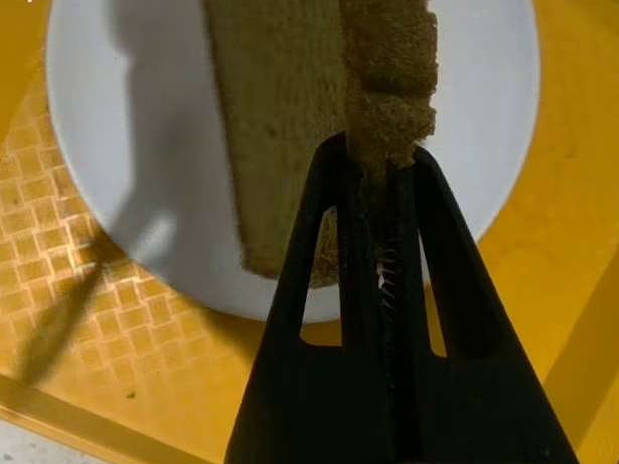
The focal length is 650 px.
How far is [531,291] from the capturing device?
1.009ft

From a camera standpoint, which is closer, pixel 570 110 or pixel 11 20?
pixel 11 20

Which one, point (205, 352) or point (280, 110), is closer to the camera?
point (280, 110)

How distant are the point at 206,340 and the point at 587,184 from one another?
19.0 cm

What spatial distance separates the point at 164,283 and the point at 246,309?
0.126ft

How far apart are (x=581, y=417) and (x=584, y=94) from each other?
14.9 centimetres

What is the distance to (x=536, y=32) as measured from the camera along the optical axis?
0.941 ft

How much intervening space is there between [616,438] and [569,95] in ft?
0.522

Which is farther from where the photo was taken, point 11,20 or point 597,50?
point 597,50

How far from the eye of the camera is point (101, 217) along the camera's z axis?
0.754ft

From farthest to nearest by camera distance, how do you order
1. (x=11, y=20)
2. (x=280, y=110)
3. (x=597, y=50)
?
(x=597, y=50) → (x=11, y=20) → (x=280, y=110)

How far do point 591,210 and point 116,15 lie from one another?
9.05 inches

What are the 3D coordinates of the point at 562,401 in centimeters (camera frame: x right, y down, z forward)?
(11.9, 7.9, 30.9)

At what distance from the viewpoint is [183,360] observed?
0.873 feet

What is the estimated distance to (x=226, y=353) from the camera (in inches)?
10.62

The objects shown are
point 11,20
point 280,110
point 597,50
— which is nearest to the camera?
point 280,110

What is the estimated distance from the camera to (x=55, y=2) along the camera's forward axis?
21.6 cm

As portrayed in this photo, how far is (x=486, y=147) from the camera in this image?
267 mm

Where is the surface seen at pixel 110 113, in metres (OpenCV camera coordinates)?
(-0.072, -0.043, 0.230)

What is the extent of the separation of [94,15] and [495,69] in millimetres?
159

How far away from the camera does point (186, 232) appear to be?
24.2cm

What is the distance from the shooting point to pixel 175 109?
0.237 m

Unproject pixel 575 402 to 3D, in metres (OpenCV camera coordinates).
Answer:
(0.124, 0.079, 0.306)
